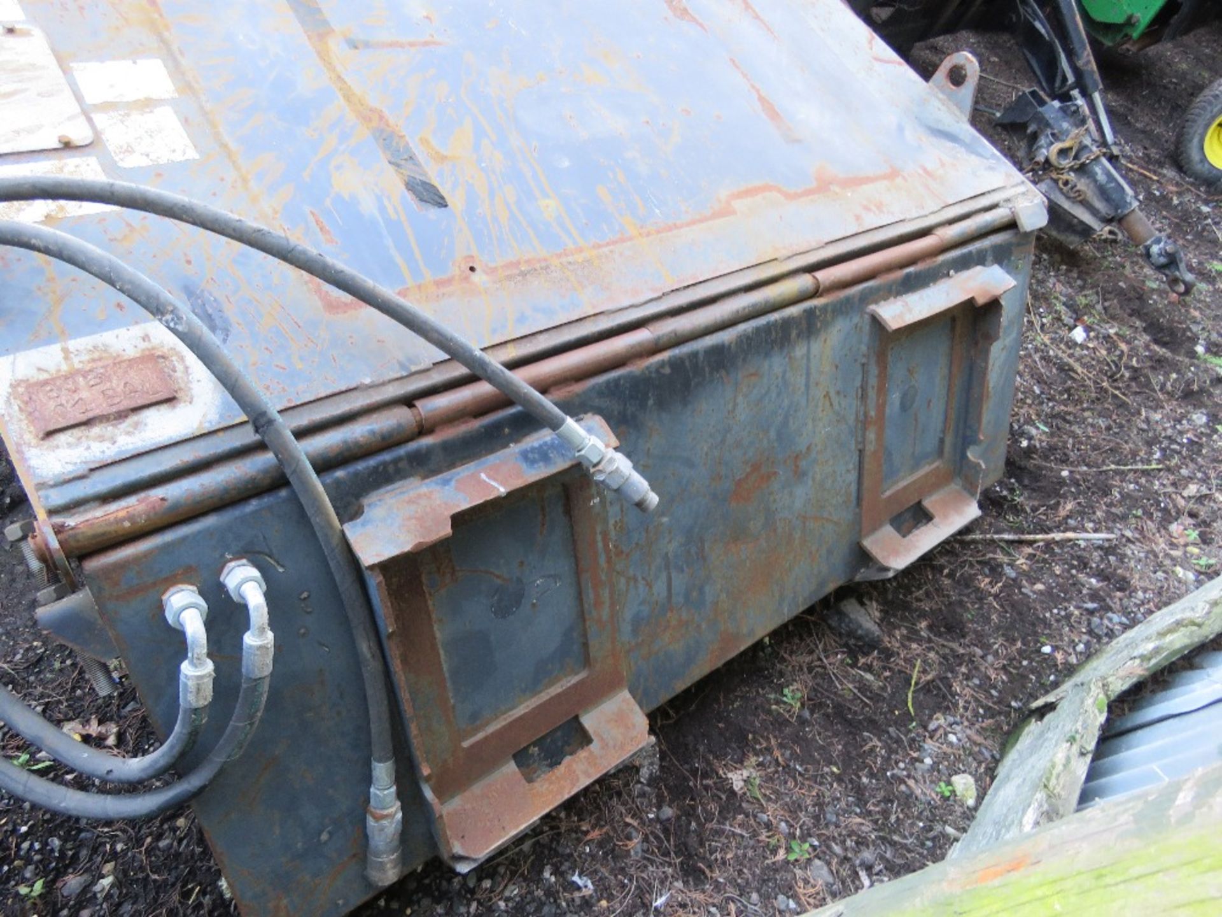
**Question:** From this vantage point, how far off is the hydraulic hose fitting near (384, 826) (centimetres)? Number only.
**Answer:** 95.4

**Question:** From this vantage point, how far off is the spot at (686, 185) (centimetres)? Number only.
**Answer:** 115.7

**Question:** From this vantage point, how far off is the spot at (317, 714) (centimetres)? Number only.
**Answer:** 91.8

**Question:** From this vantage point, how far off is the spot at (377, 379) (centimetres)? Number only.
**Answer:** 90.7

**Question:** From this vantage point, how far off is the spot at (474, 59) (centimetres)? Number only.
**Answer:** 112.1

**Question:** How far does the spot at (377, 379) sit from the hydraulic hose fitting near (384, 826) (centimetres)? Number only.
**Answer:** 39.3

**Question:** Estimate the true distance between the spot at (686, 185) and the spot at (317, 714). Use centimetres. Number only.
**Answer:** 65.0

